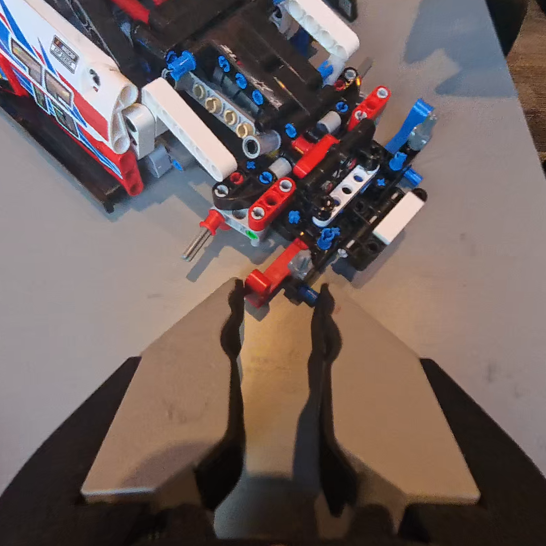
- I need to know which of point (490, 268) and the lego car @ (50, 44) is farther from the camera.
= point (490, 268)
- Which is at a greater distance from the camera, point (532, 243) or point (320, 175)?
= point (532, 243)
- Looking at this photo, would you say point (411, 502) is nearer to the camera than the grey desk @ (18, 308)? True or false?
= True
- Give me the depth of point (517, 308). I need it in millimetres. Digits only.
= 162
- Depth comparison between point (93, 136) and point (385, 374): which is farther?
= point (93, 136)
